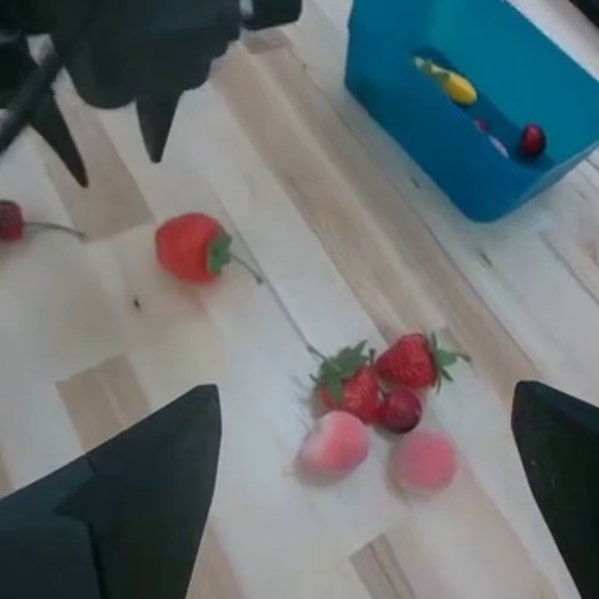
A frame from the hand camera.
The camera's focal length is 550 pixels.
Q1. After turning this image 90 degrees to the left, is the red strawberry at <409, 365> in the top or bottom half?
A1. Top.

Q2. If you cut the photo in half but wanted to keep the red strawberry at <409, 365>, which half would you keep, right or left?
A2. Right.

